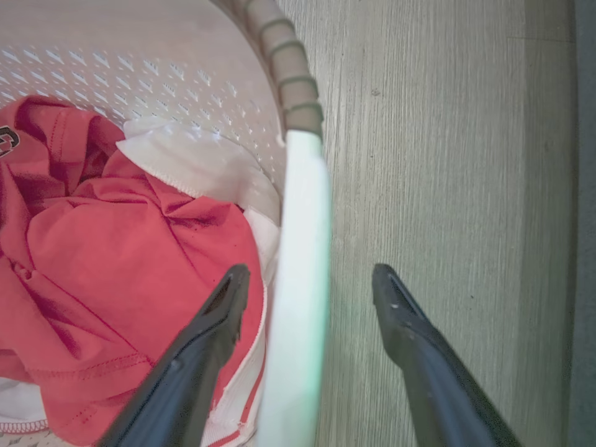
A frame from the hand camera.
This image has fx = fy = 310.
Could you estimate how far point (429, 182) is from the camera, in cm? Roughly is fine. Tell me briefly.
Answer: Around 22 cm.
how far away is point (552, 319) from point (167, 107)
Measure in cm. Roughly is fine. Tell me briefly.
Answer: Approximately 28 cm.
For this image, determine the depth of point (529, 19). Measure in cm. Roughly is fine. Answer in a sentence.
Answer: It's roughly 22 cm from the lens.
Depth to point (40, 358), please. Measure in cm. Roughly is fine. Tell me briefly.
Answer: Estimated at 15 cm.
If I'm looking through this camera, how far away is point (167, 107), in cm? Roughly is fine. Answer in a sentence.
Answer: Point (167, 107) sits about 17 cm away.
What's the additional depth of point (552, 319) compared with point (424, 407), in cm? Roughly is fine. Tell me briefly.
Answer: by 13 cm
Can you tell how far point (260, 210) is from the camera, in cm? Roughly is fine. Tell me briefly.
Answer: Close to 18 cm.
